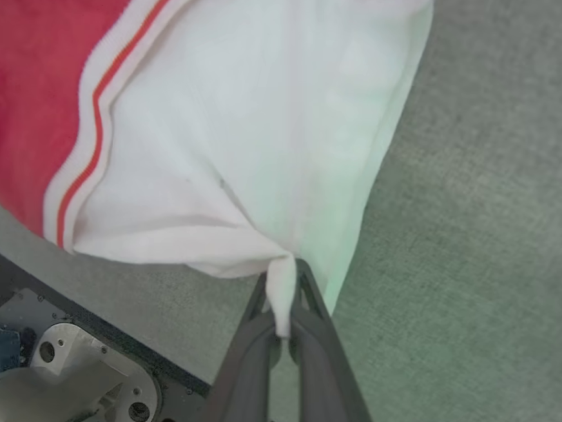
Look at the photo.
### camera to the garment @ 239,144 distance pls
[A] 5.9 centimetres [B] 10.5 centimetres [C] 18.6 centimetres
B

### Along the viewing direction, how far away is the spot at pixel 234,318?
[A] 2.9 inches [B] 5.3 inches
B

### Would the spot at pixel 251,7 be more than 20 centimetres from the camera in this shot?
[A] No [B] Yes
A

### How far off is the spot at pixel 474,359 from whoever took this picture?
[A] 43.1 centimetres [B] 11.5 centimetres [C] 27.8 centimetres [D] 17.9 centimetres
B

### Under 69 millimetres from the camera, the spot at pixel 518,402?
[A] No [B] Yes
A

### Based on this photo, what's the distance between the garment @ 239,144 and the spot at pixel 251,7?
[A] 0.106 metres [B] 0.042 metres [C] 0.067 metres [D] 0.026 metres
B

